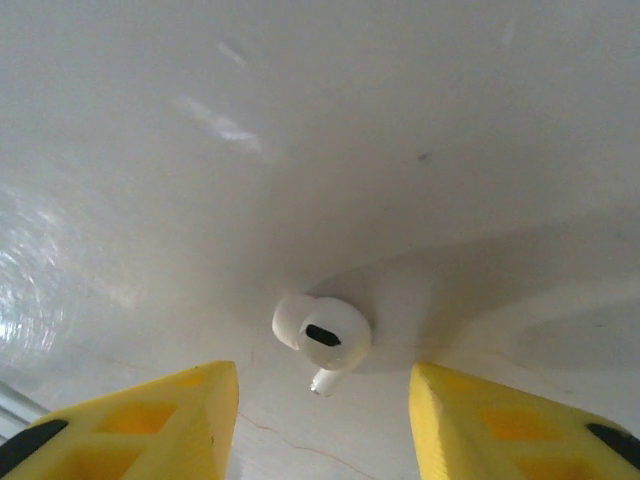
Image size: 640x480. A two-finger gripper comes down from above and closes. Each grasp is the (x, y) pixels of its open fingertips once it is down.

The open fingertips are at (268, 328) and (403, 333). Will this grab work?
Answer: Yes

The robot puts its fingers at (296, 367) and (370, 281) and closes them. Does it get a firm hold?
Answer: Yes

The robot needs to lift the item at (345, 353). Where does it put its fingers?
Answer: [[241, 309], [432, 358]]

